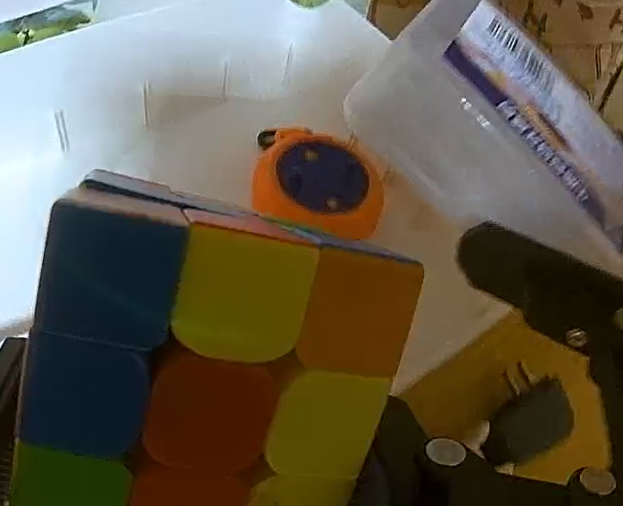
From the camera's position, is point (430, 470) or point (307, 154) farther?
point (307, 154)

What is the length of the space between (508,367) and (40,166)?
30.5 cm

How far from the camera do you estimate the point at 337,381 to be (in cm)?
9.0

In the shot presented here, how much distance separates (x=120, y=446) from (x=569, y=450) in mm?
293

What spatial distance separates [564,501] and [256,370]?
62 millimetres

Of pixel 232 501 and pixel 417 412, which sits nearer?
pixel 232 501

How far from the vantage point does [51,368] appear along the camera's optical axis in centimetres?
7.6

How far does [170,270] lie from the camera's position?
3.07 inches

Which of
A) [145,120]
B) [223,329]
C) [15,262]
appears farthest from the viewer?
[145,120]

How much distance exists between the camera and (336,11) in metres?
0.32

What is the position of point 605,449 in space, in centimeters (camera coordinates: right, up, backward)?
(19.1, -12.2, -29.4)

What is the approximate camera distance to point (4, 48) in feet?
0.76

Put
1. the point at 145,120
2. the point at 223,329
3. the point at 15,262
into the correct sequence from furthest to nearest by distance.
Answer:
the point at 145,120
the point at 15,262
the point at 223,329

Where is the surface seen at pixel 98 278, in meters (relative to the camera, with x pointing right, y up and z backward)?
(-0.031, -0.004, -0.075)

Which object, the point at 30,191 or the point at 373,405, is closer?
the point at 373,405

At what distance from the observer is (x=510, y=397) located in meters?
0.30

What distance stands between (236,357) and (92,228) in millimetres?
30

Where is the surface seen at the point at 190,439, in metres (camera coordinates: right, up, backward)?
(-0.019, -0.031, -0.085)

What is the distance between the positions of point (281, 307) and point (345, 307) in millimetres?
11

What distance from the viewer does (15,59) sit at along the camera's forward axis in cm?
23.4

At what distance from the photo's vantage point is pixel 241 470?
89mm

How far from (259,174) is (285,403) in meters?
0.22

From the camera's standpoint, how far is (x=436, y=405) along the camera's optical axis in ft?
0.94
